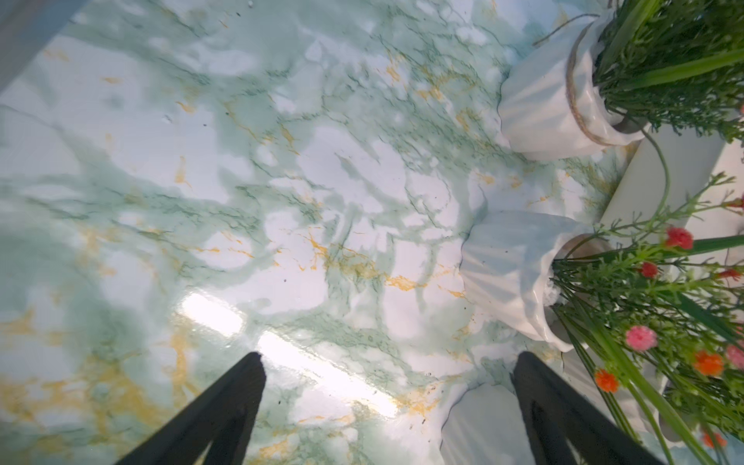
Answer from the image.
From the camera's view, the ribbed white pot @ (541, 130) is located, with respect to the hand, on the right.
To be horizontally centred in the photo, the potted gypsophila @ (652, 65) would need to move left.
